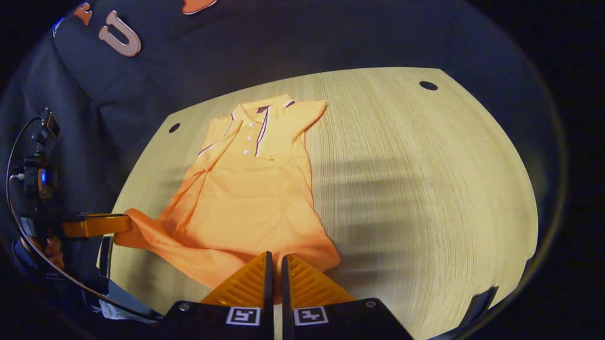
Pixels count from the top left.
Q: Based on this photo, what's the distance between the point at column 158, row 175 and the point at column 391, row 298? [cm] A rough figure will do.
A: 54 cm
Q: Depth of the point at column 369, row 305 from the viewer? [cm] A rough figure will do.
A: 7 cm
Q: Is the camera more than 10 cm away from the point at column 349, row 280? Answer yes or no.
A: yes
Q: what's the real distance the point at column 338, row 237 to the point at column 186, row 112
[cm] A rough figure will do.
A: 71 cm
